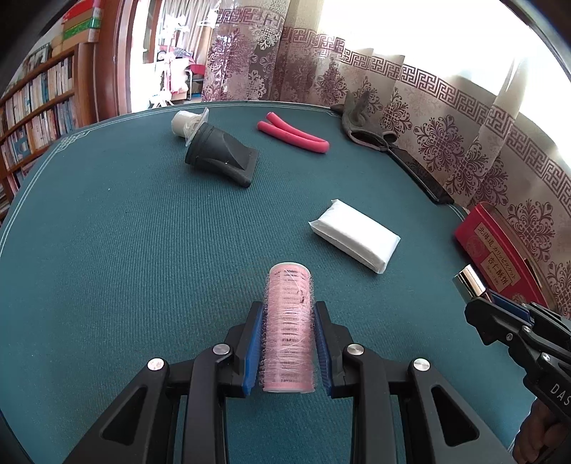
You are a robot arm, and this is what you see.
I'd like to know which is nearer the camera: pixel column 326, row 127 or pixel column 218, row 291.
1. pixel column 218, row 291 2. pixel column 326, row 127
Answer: 1
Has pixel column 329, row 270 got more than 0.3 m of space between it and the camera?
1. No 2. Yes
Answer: 1
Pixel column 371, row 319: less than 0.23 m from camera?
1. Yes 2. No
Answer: 1
